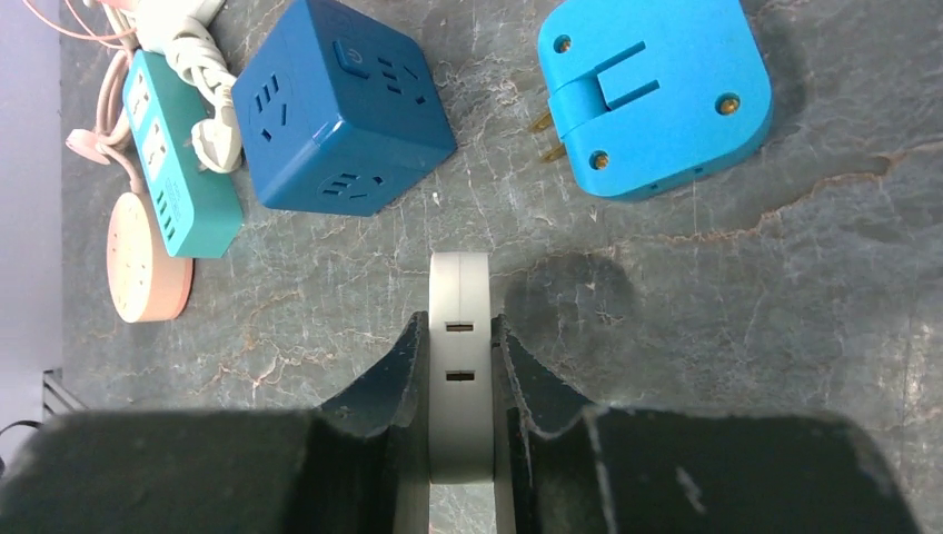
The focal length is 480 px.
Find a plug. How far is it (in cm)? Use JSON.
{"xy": [459, 284], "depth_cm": 12.9}
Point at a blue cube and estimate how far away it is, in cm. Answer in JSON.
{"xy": [339, 106], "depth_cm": 15.5}
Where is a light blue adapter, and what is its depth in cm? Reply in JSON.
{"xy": [656, 95], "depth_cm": 13.3}
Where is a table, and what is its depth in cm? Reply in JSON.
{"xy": [723, 289], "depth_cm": 14.0}
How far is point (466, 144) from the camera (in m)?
0.20
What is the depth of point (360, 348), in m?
0.24
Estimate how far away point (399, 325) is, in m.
0.22
